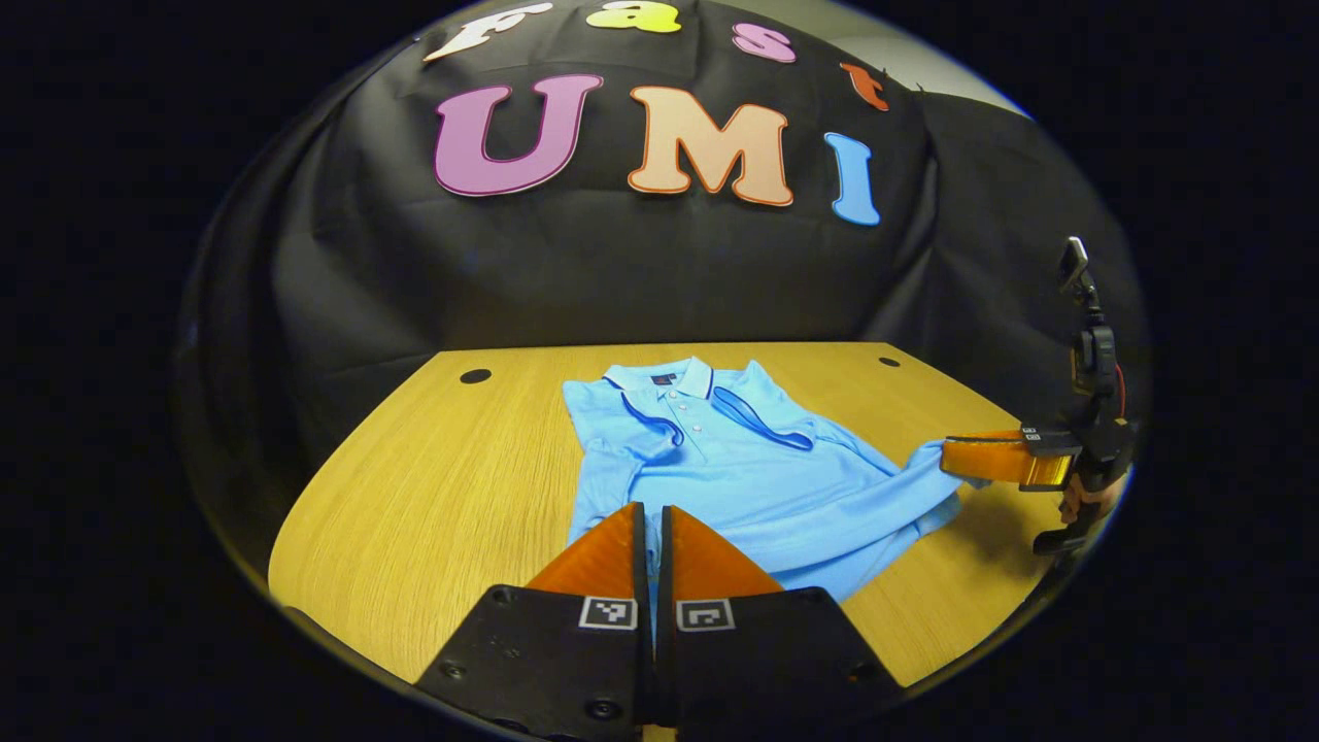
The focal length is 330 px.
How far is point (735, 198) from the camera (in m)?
0.51
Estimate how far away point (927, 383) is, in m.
0.49
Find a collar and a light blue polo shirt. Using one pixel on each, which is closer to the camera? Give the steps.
Collar: pixel (630, 377), depth ≈ 46.4 cm
Light blue polo shirt: pixel (703, 444), depth ≈ 33.9 cm
Comparison: 33.9 < 46.4
Closer to the camera: light blue polo shirt
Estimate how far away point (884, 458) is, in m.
0.29
